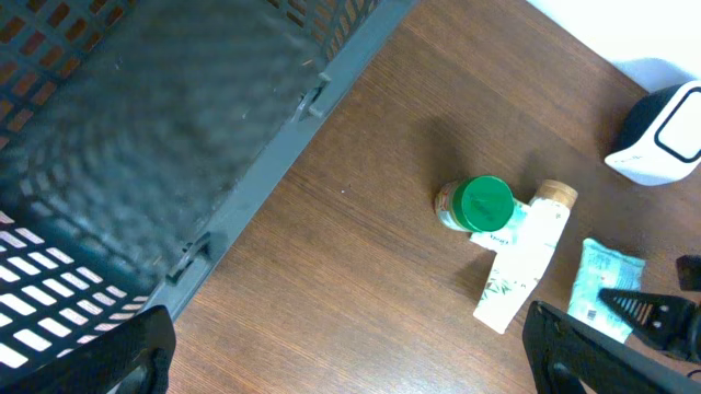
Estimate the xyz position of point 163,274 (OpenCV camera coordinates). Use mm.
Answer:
(-226, 92, 425)

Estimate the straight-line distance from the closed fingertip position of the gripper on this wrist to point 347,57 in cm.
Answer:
16.9

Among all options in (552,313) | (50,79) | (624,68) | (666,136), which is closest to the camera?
(552,313)

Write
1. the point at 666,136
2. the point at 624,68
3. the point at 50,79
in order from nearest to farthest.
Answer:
1. the point at 50,79
2. the point at 666,136
3. the point at 624,68

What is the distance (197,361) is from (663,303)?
55.0cm

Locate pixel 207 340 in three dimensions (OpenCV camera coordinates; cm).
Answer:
(-17.6, 17.5, 43.2)

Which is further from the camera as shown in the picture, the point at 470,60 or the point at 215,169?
the point at 470,60

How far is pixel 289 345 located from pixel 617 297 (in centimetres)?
42.2

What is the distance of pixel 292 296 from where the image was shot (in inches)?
17.75

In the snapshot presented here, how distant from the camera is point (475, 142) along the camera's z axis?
50.2 centimetres

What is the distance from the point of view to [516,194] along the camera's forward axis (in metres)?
0.508

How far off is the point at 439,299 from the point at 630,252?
1.021ft

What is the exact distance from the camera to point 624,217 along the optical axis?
1.751ft

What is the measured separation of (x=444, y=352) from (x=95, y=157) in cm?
50.6

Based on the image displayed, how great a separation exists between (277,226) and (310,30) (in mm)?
258

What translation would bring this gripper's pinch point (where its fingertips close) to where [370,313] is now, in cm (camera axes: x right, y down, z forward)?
(2.6, 11.8, 37.0)

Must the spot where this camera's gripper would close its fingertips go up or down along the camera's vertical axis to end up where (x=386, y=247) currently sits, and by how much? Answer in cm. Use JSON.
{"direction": "down", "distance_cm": 3.3}

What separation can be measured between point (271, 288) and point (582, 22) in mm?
577

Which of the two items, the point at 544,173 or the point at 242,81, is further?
the point at 544,173

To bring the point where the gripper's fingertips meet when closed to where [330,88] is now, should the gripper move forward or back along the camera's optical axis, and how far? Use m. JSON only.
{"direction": "forward", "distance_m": 0.117}

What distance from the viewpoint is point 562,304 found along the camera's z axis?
0.509m

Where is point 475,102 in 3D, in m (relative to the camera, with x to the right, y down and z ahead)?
(0.176, -0.136, 0.505)

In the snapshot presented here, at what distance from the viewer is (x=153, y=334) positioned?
86 mm

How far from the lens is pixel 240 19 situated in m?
0.456

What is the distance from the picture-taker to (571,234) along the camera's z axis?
51.8 centimetres

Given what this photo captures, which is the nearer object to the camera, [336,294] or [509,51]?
[336,294]

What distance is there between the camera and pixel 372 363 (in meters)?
0.463
